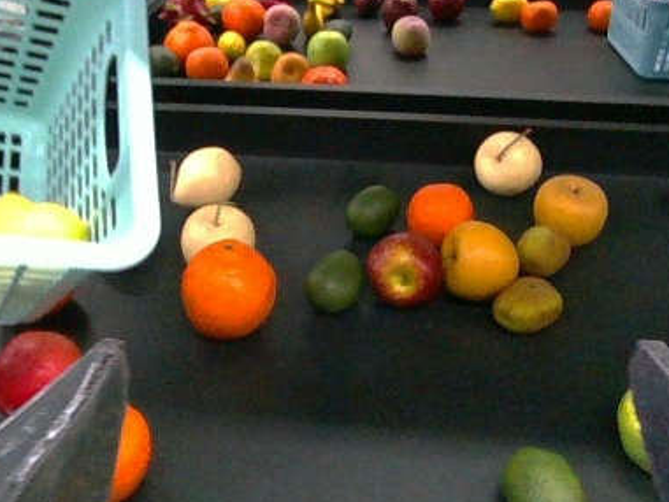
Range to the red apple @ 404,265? About 73.5cm.
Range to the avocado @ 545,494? About 52.9cm.
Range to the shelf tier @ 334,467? About 59.2cm.
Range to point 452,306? About 77.5cm.
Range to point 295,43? About 154.9cm.
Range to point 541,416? About 64.4cm.
